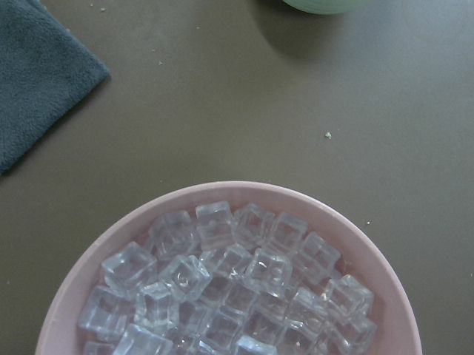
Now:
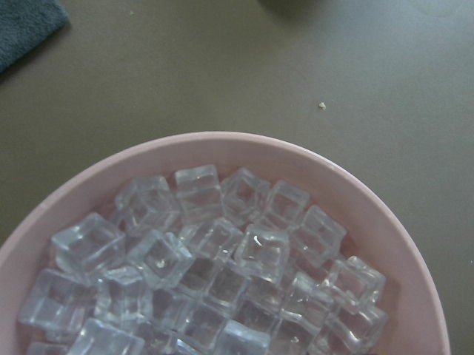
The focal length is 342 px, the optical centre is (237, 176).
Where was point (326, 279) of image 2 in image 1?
[323, 294]
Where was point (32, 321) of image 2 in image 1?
[87, 326]
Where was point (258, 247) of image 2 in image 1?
[264, 269]
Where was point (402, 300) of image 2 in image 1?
[387, 314]
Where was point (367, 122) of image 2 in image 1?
[371, 148]
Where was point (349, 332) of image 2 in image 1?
[343, 339]
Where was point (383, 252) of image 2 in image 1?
[369, 273]
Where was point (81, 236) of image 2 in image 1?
[123, 260]
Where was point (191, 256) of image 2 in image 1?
[209, 275]
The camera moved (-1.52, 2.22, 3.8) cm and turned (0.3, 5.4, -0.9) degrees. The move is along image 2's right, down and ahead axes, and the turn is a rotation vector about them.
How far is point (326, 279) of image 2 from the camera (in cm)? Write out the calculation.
In image 1: (323, 294)
Lens distortion: small
Without the rotation = (323, 294) rotated by (-0.3, -5.4, 0.9) degrees = (288, 295)
Disparity in x = 288 - 326 = -38 px
Pixels from centre = 288 - 237 = 51 px
Depth = (focal length * move right - pixels from centre * move ahead) / disparity = (342 * (-1.52) - 51 * 3.8) / (-38) = (-519.84 - 193.8) / (-38) = -713.64 / (-38) = 18.8 cm
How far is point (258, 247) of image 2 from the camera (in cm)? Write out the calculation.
In image 1: (264, 269)
Lens distortion: small
Without the rotation = (264, 269) rotated by (-0.3, -5.4, 0.9) degrees = (230, 271)
Disparity in x = 230 - 258 = -28 px
Pixels from centre = 230 - 237 = -7 px
Depth = (focal length * move right - pixels from centre * move ahead) / disparity = (342 * (-1.52) - (-7) * 3.8) / (-28) = (-519.84 - (-26.6)) / (-28) = -493.24 / (-28) = 17.6 cm
